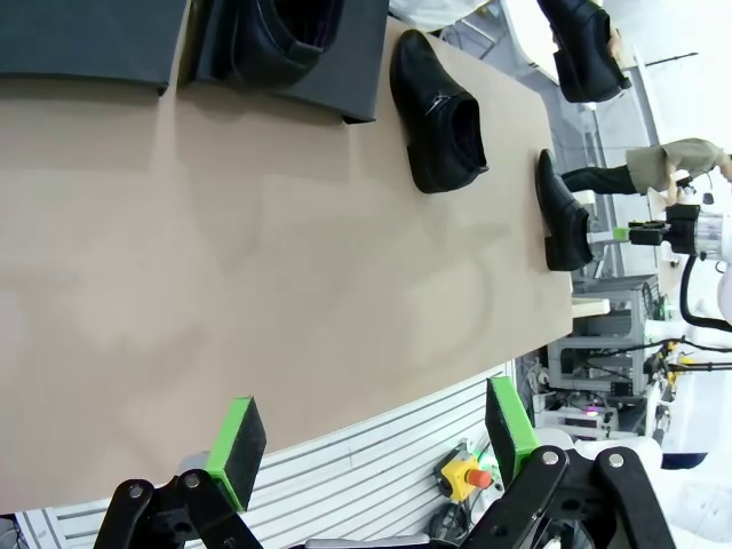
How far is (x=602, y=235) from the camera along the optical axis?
221.5 cm

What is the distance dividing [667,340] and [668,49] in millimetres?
2858

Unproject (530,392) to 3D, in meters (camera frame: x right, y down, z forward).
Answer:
(1.063, 0.730, 2.518)

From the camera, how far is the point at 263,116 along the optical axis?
0.43 metres

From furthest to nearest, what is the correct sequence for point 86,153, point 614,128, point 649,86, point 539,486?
point 614,128
point 649,86
point 86,153
point 539,486

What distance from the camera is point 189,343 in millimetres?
372

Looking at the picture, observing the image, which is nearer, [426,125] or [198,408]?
[198,408]

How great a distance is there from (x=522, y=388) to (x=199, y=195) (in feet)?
8.11

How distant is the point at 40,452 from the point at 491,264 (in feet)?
2.28

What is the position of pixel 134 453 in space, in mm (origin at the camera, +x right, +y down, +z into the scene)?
(-219, 162, 325)

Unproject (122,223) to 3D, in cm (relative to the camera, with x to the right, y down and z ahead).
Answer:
(-22.5, -5.3, 33.5)

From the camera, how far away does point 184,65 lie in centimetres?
36.9

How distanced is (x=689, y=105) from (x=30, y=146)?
170.33 inches

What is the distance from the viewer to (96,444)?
0.30m

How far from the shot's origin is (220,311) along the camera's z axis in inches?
15.61

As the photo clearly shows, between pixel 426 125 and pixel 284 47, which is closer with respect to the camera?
pixel 284 47

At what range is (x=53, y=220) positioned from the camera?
0.29 m

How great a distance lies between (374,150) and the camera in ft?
1.78

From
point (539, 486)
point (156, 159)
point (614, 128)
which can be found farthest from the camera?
point (614, 128)

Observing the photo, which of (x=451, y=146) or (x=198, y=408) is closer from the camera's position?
(x=198, y=408)

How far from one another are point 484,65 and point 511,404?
2.674ft

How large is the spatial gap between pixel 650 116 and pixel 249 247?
3.92m

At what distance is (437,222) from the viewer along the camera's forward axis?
61.8cm
